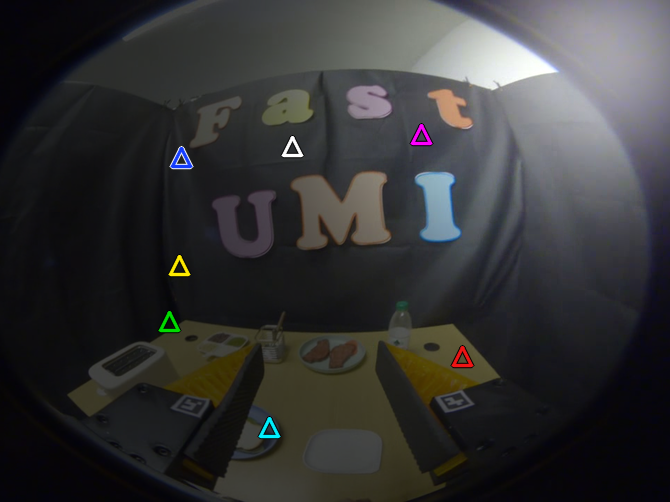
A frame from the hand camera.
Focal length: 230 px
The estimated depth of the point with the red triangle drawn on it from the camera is 56.0 centimetres.
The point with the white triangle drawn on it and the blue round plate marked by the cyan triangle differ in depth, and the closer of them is the blue round plate marked by the cyan triangle.
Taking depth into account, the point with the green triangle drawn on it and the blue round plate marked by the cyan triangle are 86.7 centimetres apart.
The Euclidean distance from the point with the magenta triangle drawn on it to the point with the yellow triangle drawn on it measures 131.5 centimetres.
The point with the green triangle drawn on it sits 85.7 centimetres from the camera.
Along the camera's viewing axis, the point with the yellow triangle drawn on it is 92.8 centimetres out.
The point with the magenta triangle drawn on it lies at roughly 81.8 centimetres from the camera.
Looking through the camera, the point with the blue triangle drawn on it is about 91.9 centimetres away.
